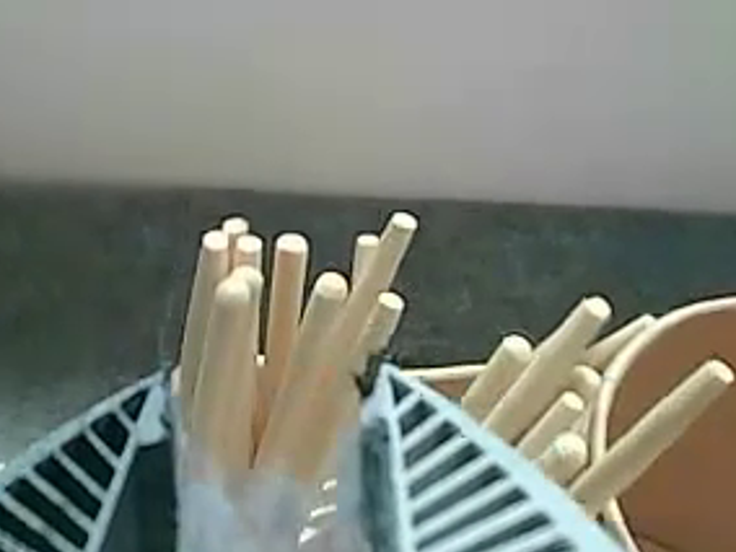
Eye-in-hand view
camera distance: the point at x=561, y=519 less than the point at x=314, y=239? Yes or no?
Yes
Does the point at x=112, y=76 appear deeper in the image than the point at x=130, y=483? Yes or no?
Yes
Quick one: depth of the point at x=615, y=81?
The point at x=615, y=81 sits about 43.2 cm away.
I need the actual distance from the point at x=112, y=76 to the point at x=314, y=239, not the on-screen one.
Best guess: 10.4 cm.
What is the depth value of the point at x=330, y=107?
It's 41.8 cm away.
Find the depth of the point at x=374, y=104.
Estimated at 42.2 cm.
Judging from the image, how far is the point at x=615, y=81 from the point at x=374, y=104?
About 8.6 cm.
